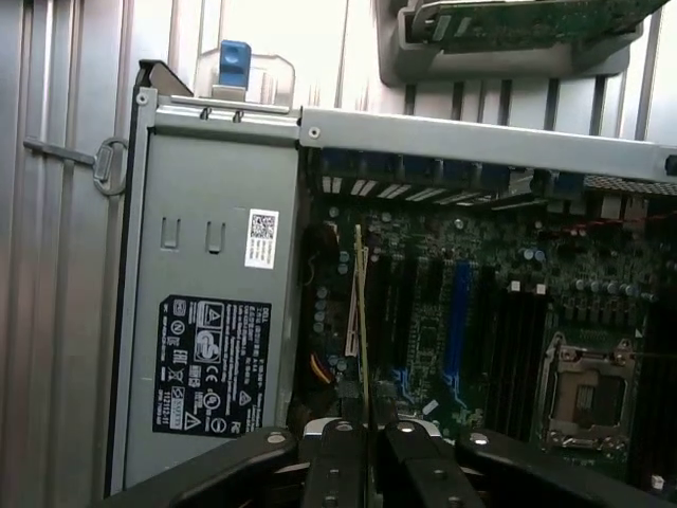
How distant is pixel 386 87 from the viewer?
1.122ft

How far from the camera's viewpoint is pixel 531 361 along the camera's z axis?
0.34 meters

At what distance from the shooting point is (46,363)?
0.35 metres

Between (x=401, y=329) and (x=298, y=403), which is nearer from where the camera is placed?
(x=298, y=403)

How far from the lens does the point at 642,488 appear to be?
333 mm

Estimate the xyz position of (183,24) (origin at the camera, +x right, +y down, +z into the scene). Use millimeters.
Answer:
(-125, -190, 334)

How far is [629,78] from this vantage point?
346mm

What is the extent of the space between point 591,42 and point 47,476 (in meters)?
0.56

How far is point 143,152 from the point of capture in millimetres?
179

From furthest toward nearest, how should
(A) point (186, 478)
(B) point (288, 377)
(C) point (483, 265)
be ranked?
(C) point (483, 265), (B) point (288, 377), (A) point (186, 478)

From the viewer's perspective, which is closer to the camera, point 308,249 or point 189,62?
point 308,249

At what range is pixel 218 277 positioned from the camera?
18.5 centimetres

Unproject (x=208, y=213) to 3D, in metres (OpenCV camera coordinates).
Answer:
(-0.057, -0.020, 0.183)

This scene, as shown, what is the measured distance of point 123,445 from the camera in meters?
0.19

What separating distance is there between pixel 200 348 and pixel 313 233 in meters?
0.11

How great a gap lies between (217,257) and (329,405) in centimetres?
13.8

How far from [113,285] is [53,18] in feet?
0.72
